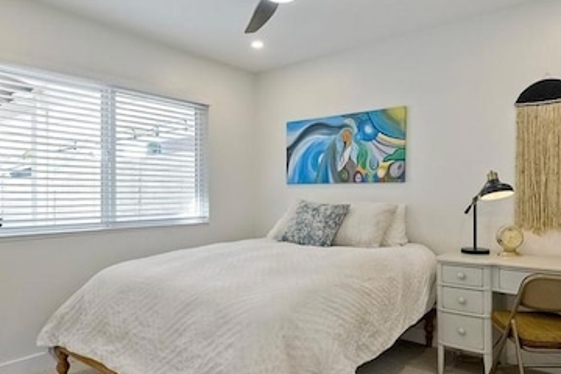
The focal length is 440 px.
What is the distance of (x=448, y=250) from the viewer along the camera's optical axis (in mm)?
3315

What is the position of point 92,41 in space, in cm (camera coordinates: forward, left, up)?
(327, 138, 108)

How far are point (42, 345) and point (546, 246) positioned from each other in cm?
318

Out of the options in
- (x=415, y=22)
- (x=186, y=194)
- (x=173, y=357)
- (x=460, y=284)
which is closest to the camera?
(x=173, y=357)

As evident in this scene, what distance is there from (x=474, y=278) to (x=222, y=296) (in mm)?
1595

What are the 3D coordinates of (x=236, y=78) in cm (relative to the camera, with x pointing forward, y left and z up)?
(444, 44, 110)

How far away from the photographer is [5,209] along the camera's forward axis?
9.52ft

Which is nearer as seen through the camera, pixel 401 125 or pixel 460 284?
pixel 460 284

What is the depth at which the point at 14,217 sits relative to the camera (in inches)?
116

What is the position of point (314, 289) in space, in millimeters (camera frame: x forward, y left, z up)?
(2139, -166, -491)

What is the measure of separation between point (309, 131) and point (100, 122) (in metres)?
1.81

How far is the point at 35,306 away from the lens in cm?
299

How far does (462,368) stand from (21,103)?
340 centimetres

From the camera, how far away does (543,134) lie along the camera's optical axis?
2849mm

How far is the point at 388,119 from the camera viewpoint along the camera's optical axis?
361 cm

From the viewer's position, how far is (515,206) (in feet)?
9.75

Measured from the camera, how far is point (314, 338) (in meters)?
1.97

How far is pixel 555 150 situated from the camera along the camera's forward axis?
2.79m

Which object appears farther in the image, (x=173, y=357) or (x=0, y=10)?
(x=0, y=10)

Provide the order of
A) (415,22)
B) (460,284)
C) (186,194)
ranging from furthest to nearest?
1. (186,194)
2. (415,22)
3. (460,284)

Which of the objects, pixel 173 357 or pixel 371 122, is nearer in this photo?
pixel 173 357

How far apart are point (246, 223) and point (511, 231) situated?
8.28ft

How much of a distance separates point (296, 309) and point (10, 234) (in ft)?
6.69
